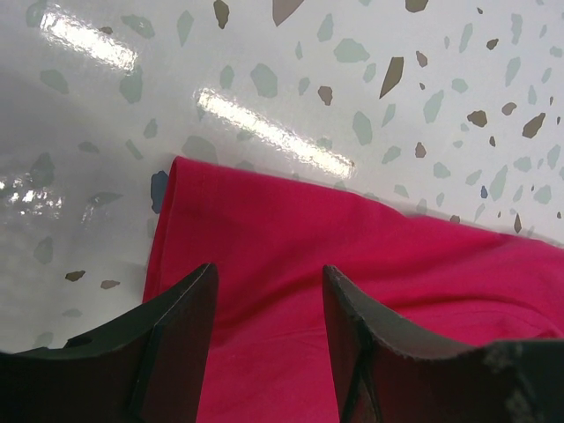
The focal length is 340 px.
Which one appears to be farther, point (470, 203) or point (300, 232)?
point (470, 203)

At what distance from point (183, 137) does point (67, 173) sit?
5.5 centimetres

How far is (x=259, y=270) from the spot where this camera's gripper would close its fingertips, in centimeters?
5.4

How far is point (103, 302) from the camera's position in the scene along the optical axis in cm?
17.9

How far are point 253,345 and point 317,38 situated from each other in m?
0.18

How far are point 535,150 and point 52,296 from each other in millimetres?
338

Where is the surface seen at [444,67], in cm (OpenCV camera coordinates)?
(9.9, -9.3, 21.6)

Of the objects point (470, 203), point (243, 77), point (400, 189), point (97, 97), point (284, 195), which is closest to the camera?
point (97, 97)

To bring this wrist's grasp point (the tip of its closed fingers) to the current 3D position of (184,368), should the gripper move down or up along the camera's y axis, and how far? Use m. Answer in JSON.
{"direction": "down", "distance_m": 0.020}

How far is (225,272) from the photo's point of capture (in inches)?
7.63

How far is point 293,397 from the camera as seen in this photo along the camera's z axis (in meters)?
0.24

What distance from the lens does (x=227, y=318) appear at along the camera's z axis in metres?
0.20

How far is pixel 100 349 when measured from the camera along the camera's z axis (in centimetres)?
6.3

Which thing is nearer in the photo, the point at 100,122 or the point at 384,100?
the point at 100,122

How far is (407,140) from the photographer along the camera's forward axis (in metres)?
0.22

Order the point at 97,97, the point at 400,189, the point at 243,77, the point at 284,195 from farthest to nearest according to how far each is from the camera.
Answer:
the point at 400,189 > the point at 284,195 > the point at 243,77 > the point at 97,97

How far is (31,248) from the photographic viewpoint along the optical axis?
0.16 metres

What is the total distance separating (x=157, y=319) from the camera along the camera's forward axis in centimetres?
8.6

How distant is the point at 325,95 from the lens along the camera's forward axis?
19.3 centimetres

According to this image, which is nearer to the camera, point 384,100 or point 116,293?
point 116,293

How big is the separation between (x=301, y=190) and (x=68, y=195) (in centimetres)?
11.8

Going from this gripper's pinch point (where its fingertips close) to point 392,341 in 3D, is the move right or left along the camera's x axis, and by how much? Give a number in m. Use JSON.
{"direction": "right", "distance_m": 0.030}

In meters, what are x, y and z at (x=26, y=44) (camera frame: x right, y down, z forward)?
(-0.108, -0.070, 0.140)

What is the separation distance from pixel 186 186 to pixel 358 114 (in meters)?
0.11

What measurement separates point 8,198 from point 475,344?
1.121ft

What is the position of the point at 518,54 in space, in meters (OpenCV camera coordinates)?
(0.159, -0.110, 0.234)

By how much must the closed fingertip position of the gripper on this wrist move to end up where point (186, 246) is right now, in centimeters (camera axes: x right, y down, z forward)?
(-4.6, -0.7, 3.4)
